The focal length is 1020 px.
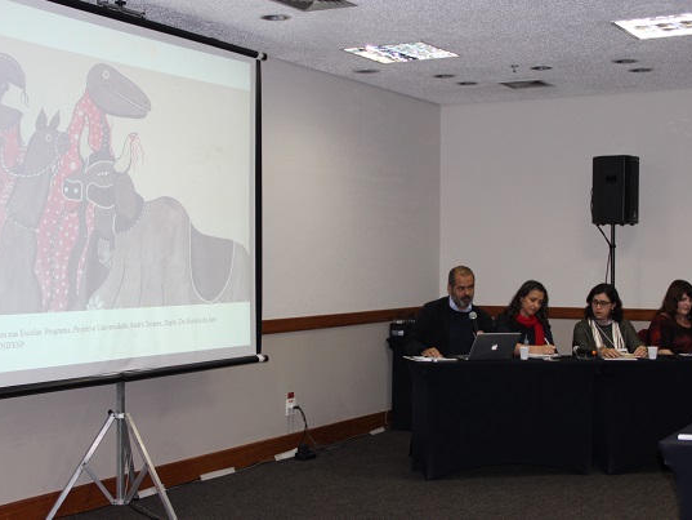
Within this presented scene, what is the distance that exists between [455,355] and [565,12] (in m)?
2.36

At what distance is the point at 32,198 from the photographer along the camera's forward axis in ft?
15.3

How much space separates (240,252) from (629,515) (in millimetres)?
2623

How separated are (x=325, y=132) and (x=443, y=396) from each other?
2295 millimetres

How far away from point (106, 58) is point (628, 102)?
4825mm

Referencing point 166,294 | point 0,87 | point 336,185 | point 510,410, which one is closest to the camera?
point 0,87

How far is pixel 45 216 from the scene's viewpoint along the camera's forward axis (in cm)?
473

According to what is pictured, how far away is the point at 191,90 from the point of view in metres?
5.56

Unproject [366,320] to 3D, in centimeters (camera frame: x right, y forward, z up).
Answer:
(16, 798, -47)

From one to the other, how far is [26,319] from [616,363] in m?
3.67

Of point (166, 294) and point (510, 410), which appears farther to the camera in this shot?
point (510, 410)

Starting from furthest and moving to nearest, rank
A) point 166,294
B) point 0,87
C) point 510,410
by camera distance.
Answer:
point 510,410, point 166,294, point 0,87

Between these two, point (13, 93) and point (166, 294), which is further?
point (166, 294)

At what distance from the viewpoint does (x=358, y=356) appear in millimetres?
7956

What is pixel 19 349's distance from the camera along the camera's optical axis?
4.57m

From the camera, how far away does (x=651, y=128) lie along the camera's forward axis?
326 inches

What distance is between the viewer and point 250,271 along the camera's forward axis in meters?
5.97

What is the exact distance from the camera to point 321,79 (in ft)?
24.3

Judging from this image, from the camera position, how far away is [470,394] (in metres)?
6.28

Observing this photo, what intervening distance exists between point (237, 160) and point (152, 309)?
1096 millimetres

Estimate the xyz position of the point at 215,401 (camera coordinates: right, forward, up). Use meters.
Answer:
(-0.84, 6.54, -0.91)

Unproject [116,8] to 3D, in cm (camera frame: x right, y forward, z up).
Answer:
(-117, 515, 128)

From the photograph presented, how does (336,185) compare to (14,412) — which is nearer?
(14,412)
